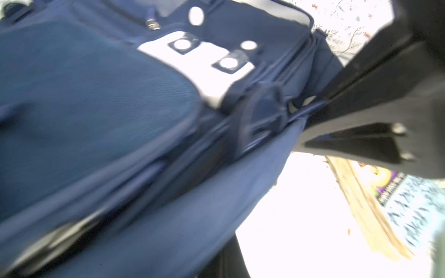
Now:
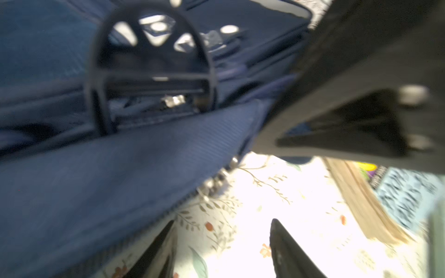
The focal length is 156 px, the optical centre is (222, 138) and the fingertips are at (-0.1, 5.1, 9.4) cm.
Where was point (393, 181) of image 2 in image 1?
[403, 198]
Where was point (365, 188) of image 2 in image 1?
[373, 203]
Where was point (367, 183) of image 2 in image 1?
[375, 199]
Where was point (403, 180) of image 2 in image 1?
[413, 198]
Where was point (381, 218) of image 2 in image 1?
[388, 234]
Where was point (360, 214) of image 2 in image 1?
[366, 228]
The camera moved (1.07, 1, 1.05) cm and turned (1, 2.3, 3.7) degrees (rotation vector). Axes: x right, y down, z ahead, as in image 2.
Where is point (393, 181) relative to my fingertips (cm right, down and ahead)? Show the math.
Match in image 1: (403, 198)
Lens distortion: small
Corrected for the turn = (403, 198) rotated by (-1, -2.3, -3.7) degrees = (393, 187)
Shift in y = 187 − 181 = 6 px, too small to triangulate
Estimated depth ≈ 18.4 cm
Right of the camera ≈ 20.3 cm
Down from the camera ≈ 4.7 cm
From the fingertips = (right, down, depth) − fingertips = (20.3, 4.7, 18.4) − (-0.1, 5.1, 9.4) = (20.4, -0.4, 9.0) cm
Would the fingertips close on that exact spot? no
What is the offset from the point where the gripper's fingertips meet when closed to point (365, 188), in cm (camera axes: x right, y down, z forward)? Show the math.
Match in image 1: (373, 203)
Lens distortion: small
Corrected for the turn = (373, 203) rotated by (-1, -2.3, -3.7) degrees = (366, 194)
Shift in y = 194 − 188 = 6 px, too small to triangulate
Estimated depth ≈ 16.7 cm
Right of the camera ≈ 15.4 cm
Down from the camera ≈ 5.0 cm
From the fingertips = (right, down, depth) − fingertips = (15.4, 5.0, 16.7) − (-0.1, 5.1, 9.4) = (15.5, -0.1, 7.3) cm
Would the fingertips close on that exact spot? no
